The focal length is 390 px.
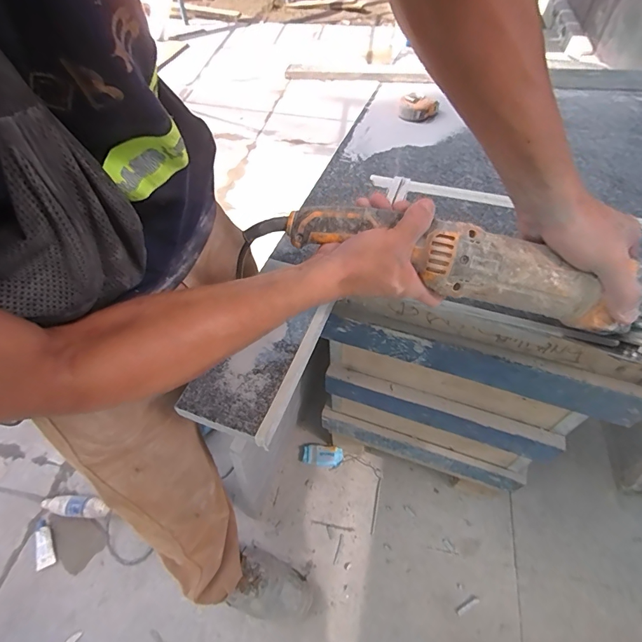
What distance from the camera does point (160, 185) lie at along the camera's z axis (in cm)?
32.4

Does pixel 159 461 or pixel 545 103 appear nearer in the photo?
pixel 545 103

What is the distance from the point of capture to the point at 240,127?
211.3cm

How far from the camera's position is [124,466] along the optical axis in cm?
48.7

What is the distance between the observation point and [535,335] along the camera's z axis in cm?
44.1

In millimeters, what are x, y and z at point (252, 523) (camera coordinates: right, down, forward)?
(-173, 508, 980)

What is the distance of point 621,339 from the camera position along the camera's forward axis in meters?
0.369

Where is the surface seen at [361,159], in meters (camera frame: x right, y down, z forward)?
(0.066, -0.260, 0.629)

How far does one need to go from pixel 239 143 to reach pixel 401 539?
1.923 meters

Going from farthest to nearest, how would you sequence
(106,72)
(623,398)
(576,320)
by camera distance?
(623,398) > (576,320) > (106,72)

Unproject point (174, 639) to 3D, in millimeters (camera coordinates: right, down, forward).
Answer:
(-324, 705, 863)

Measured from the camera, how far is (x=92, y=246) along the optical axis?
0.260 m

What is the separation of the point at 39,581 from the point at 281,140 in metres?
1.973

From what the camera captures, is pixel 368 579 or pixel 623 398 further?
pixel 368 579

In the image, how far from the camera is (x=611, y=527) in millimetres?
939

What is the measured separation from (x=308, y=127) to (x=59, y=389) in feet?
7.132

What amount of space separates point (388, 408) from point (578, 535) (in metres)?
0.628

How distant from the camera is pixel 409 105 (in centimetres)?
68.5

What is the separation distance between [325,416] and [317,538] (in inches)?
12.59

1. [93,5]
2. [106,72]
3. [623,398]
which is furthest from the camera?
[623,398]

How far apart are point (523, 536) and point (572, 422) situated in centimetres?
49.7

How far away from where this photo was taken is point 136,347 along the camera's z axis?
0.290m

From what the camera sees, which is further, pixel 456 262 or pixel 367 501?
pixel 367 501
